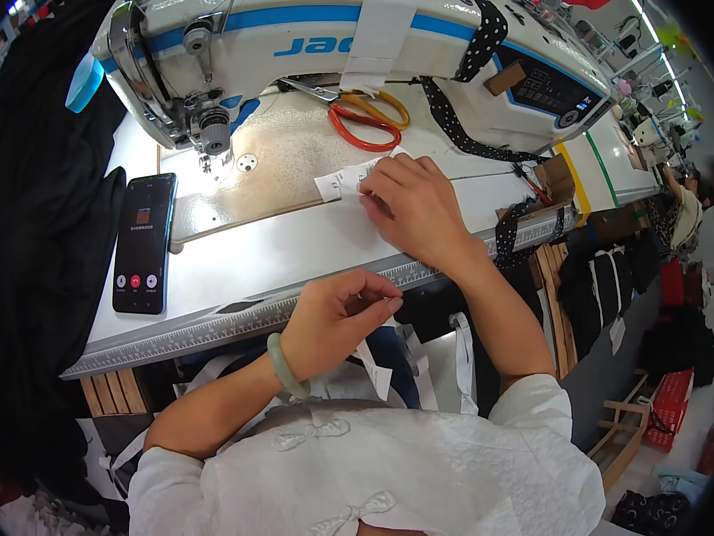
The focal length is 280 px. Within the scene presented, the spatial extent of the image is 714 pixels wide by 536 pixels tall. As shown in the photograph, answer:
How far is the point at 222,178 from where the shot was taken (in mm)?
277

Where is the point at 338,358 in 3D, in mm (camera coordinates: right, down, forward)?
(-15, 77, 227)

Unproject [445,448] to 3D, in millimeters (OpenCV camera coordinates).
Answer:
(87, 169, 211)

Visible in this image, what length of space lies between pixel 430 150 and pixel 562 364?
0.845 meters

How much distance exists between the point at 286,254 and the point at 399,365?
0.329m

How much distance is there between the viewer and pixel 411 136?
1.111 feet

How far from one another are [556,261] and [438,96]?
0.773 metres

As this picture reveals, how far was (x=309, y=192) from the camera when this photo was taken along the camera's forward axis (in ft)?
0.974

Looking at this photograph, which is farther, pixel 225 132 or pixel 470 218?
pixel 470 218

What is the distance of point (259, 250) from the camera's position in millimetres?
276

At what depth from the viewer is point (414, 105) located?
0.351 metres

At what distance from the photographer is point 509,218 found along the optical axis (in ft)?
1.084

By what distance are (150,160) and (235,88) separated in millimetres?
211

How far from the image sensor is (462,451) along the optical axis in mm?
209

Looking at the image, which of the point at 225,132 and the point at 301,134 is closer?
the point at 225,132

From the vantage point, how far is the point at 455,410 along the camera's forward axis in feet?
2.056

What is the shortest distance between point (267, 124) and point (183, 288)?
0.718 ft

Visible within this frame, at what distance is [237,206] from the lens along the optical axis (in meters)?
0.276

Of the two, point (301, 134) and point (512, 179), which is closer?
point (301, 134)

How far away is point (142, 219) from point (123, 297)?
0.090m

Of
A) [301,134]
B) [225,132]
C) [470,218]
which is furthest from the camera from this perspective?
[470,218]

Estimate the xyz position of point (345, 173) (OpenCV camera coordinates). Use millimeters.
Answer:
(-12, -109, 306)

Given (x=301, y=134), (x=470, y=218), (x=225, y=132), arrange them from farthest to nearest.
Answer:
(x=470, y=218), (x=301, y=134), (x=225, y=132)
